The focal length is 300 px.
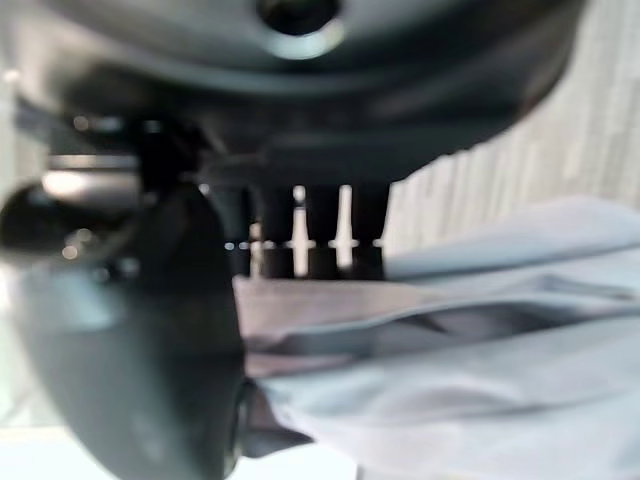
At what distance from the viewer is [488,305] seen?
11.8 centimetres

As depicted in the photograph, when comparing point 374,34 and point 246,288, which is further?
point 246,288

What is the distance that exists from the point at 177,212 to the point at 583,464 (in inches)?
6.19

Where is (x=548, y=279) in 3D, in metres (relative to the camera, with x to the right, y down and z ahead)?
(0.101, 0.013, 0.133)

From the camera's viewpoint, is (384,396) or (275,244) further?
(275,244)

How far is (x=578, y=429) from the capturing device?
105mm

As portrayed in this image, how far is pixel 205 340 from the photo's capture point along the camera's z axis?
0.074 metres

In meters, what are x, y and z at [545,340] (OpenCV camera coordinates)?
(0.083, 0.033, 0.111)

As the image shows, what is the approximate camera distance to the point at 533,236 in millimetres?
154

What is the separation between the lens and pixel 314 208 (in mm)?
133

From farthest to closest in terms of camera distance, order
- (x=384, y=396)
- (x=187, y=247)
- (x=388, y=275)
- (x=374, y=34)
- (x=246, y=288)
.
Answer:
(x=388, y=275) > (x=246, y=288) > (x=384, y=396) > (x=187, y=247) > (x=374, y=34)

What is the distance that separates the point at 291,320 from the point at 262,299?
1.6cm

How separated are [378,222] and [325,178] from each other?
58 mm

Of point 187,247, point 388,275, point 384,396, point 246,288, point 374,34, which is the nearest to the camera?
point 374,34

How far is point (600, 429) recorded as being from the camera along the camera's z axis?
0.348ft

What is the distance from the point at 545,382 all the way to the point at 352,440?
0.070 m

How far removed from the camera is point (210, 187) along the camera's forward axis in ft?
0.391

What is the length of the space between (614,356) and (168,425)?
0.149 meters

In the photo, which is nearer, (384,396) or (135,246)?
(135,246)

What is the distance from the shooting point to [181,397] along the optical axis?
0.071 metres

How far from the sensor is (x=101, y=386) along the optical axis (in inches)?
2.49

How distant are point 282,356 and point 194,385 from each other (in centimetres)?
3.9

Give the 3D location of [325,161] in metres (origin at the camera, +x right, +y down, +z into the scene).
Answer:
(0.002, -0.022, 0.073)
